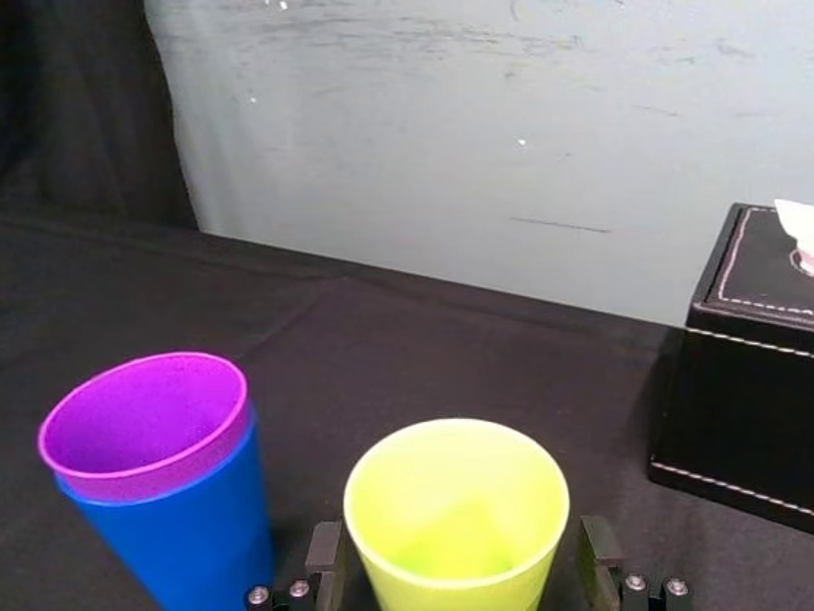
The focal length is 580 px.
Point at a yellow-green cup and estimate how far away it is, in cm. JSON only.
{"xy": [456, 504], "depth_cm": 20.3}
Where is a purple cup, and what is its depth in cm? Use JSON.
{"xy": [144, 428], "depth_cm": 21.3}
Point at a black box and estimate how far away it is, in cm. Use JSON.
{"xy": [775, 425], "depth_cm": 22.7}
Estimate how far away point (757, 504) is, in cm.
25.0
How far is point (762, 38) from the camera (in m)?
0.48
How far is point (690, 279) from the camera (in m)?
0.61
